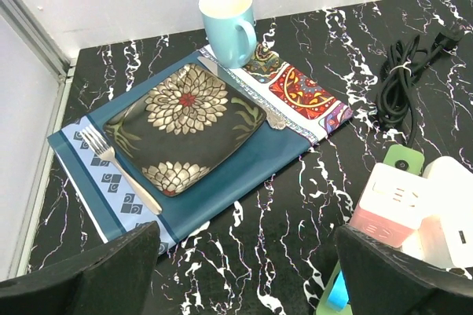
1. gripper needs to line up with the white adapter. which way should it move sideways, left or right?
Right.
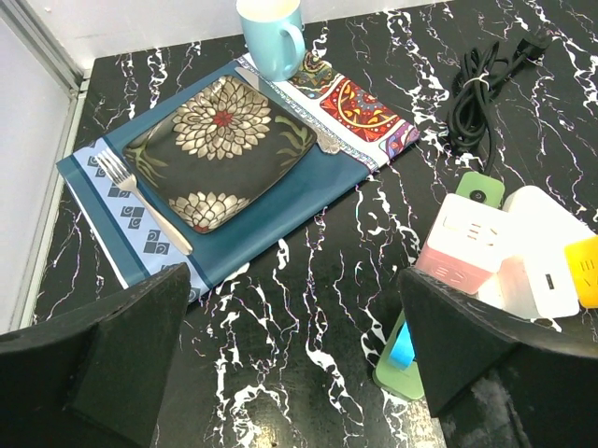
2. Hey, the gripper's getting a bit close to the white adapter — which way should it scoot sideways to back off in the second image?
Left.
